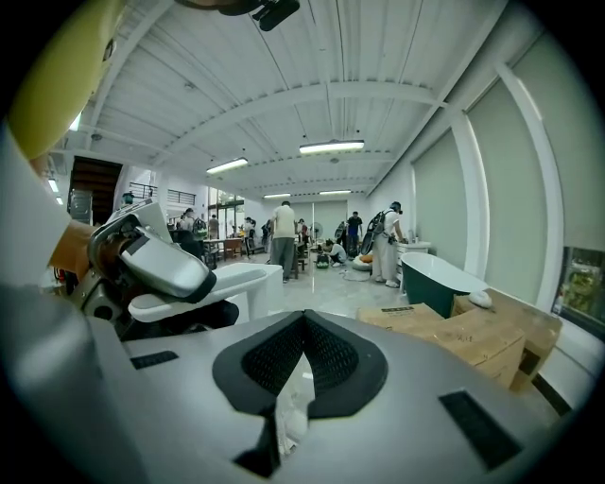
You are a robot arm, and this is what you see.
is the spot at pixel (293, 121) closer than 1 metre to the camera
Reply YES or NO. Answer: NO.
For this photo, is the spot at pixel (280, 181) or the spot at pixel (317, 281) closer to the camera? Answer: spot at pixel (317, 281)
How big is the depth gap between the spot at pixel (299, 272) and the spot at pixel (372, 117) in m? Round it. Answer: 1.5
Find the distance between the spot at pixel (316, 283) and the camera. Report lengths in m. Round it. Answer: 2.6
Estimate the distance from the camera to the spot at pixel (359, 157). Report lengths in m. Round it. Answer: 3.0
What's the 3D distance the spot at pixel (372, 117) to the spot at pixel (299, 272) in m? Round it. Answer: 3.4
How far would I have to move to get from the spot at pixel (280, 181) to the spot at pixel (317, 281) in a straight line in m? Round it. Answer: 3.6
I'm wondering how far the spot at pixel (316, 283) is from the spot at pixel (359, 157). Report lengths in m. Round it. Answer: 3.0
